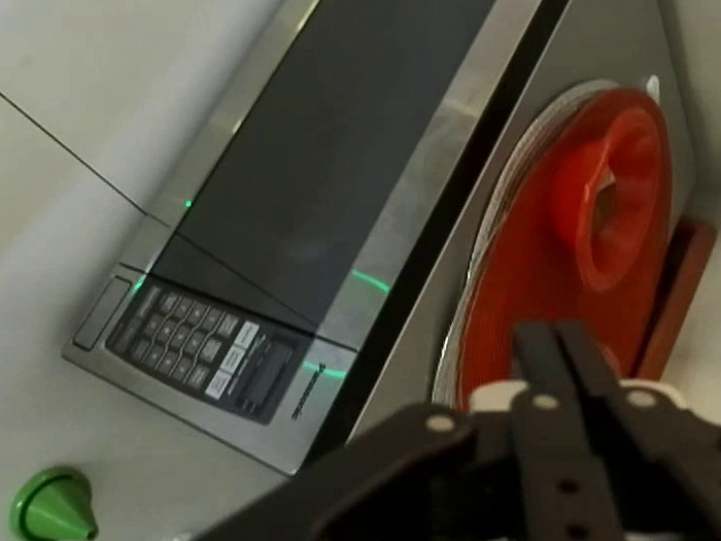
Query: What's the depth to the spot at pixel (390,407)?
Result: Seen from the camera, the spot at pixel (390,407) lies at a depth of 522 mm.
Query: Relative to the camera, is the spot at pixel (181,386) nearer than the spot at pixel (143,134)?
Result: yes
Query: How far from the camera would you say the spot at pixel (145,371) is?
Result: The spot at pixel (145,371) is at a depth of 581 mm.
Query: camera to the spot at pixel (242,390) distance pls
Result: The spot at pixel (242,390) has a depth from the camera of 525 mm.
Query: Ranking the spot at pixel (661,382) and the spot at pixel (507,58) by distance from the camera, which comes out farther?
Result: In terms of distance to the camera, between the spot at pixel (661,382) and the spot at pixel (507,58) the larger belongs to the spot at pixel (661,382).
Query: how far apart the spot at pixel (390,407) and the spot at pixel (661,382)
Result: Taking depth into account, the spot at pixel (390,407) and the spot at pixel (661,382) are 528 mm apart.
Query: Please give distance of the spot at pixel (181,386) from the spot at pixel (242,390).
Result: The distance from the spot at pixel (181,386) to the spot at pixel (242,390) is 56 mm.
